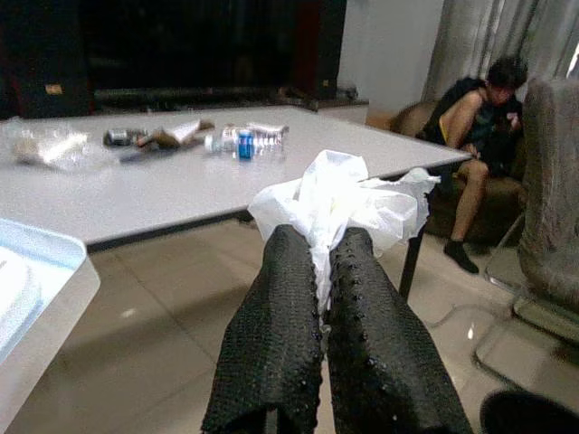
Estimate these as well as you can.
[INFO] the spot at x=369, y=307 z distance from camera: 6 cm
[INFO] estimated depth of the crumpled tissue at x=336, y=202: 10 cm
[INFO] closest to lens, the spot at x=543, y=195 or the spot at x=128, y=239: the spot at x=128, y=239
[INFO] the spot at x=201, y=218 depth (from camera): 47 cm
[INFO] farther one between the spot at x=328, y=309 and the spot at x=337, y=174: the spot at x=337, y=174
